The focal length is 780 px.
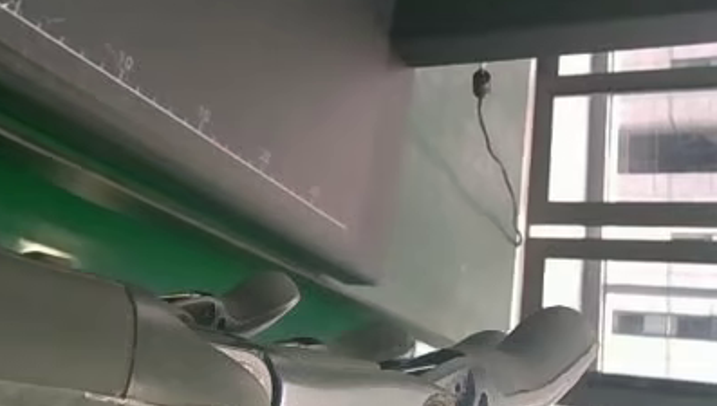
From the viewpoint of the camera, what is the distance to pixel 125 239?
372 mm

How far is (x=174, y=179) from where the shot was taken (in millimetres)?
338

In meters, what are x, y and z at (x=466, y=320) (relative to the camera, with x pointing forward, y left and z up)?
(0.671, -0.093, -0.099)

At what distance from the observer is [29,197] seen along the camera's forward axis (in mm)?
327

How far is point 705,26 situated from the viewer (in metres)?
0.417

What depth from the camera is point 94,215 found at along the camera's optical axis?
35.5 centimetres

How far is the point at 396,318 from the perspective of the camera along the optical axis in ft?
1.840

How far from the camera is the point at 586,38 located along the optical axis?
1.469 ft

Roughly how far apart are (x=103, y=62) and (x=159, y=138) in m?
0.041

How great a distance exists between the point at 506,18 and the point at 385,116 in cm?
9.7

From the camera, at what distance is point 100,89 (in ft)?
0.956

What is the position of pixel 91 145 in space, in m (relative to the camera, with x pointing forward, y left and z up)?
(0.308, 0.105, 0.023)

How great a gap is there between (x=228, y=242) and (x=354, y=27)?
0.150m

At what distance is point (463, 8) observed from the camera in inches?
18.84

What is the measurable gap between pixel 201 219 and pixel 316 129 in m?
0.084

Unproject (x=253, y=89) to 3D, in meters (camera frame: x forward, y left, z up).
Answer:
(0.373, 0.050, 0.055)
